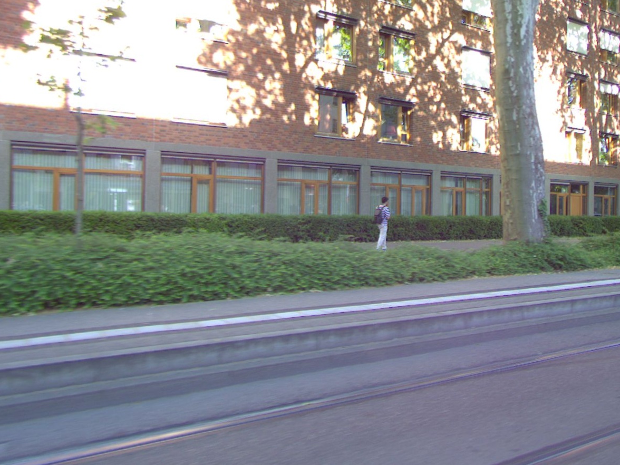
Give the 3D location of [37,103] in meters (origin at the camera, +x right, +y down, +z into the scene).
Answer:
(-8.46, -3.85, 16.16)

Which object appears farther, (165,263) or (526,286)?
(526,286)

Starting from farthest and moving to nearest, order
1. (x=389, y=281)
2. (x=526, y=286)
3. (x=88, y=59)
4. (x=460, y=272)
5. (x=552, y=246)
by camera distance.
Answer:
(x=552, y=246) → (x=460, y=272) → (x=389, y=281) → (x=526, y=286) → (x=88, y=59)

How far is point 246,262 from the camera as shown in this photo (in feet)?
24.6

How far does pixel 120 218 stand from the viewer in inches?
620

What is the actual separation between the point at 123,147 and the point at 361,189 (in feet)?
32.3

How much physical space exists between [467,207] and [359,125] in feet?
25.9

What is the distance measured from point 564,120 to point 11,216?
2784 centimetres

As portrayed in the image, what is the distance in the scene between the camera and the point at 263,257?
7.80m

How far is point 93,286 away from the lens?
648 centimetres

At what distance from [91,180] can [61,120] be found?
80.3 inches

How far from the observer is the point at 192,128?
18.6 meters

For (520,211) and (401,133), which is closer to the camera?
(520,211)

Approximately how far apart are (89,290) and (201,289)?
1.38 m

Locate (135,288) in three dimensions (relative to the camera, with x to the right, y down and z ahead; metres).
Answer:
(-2.15, 0.67, 6.53)

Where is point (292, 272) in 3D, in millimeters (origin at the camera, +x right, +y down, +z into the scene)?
(-252, 574, 7789)

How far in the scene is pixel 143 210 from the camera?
1624cm

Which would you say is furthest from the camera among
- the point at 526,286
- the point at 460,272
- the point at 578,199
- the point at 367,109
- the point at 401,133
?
the point at 578,199

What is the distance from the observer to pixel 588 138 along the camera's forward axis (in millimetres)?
30324

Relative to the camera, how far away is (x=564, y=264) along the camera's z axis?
10.7m

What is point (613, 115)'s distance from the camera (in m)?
31.5

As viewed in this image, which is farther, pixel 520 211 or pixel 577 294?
pixel 520 211

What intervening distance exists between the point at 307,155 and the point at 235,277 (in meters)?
14.2
